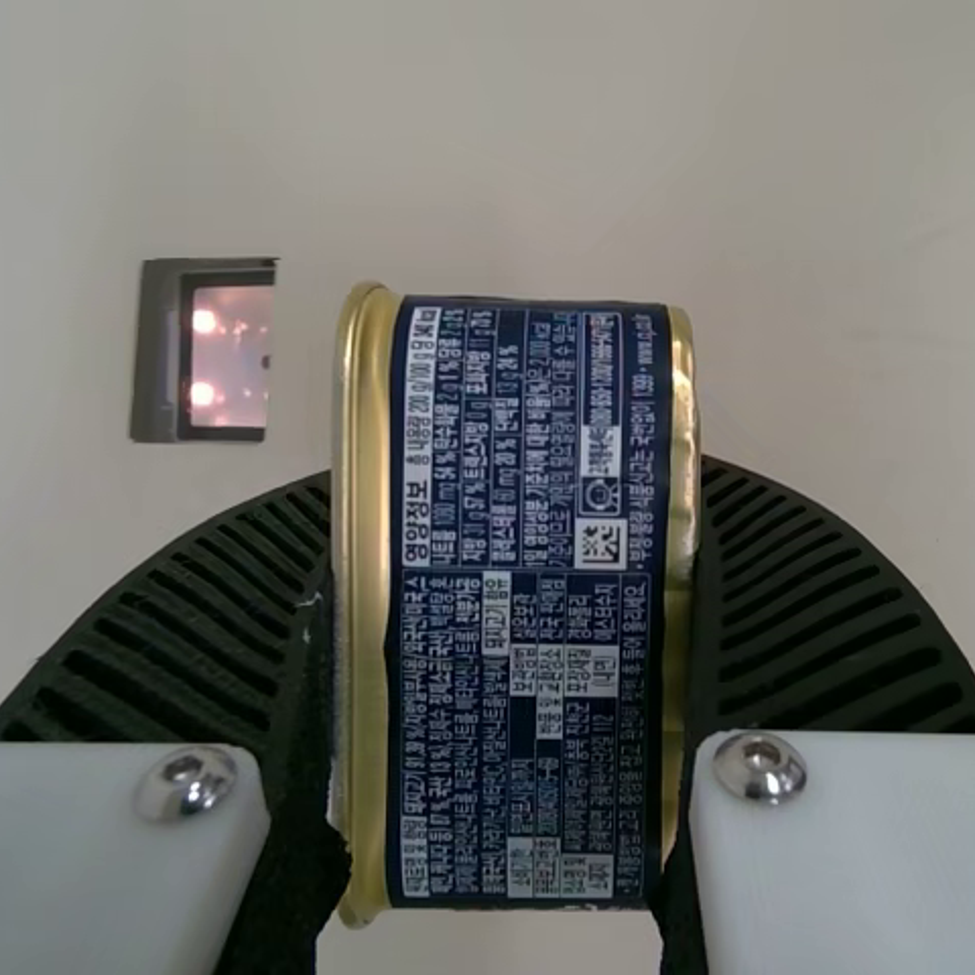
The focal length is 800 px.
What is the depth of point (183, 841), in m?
0.06
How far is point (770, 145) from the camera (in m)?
0.24
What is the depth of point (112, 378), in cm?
28.5
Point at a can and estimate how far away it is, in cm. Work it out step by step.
Location: (527, 610)
Opposite edges: (515, 299), (515, 908)
Span in the image = 908 - 299 = 609 px
True span ~ 8.4 cm
Distance = focal length * true span / span in the image = 800 * 8.4 / 609 = 11.0 cm
